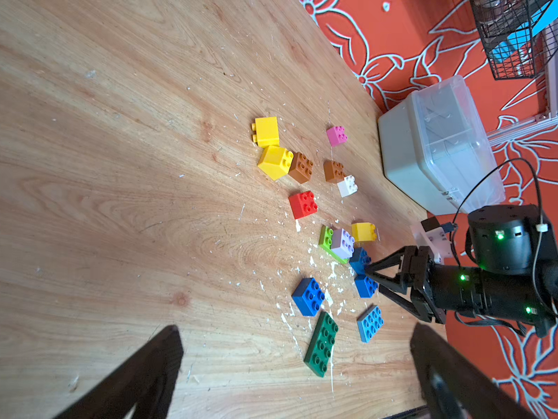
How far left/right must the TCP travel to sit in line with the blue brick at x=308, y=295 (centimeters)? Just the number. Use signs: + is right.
1.8
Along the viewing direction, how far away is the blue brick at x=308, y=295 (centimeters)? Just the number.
28.9
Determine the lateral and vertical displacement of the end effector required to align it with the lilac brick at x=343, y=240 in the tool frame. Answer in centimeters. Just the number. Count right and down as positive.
7.6, 12.3
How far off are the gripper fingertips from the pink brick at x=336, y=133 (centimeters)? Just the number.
40.6
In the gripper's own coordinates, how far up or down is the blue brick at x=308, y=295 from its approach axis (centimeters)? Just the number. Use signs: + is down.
13.8
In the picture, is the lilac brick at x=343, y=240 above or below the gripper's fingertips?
Above.
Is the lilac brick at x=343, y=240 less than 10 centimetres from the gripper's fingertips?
No.
